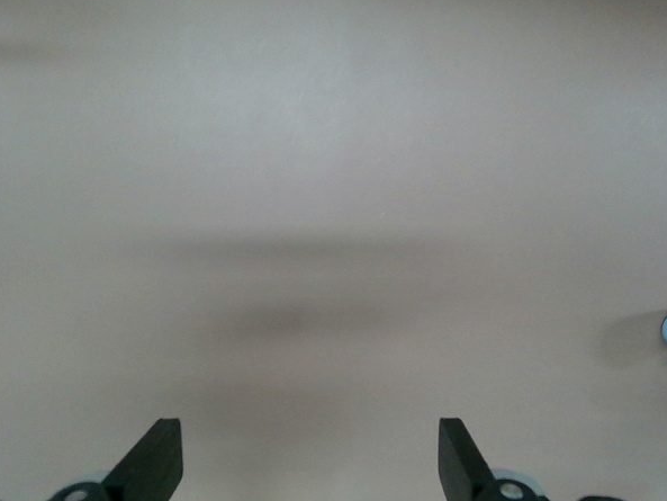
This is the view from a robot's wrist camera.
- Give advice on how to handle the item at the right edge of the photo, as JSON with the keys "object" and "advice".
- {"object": "blue item at the right edge", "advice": "Move the camera to the right to see all of it before attempting a grasp, as only a sliver is visible."}
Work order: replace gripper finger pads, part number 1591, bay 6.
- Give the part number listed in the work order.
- The part number is 1591.
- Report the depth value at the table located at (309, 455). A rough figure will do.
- 64 cm
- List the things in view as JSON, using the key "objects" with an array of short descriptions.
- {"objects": ["two black gripper fingers", "plain pale grey surface", "blue object partly visible at the right edge"]}
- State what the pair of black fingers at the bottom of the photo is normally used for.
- They are normally used for gripping and holding objects.
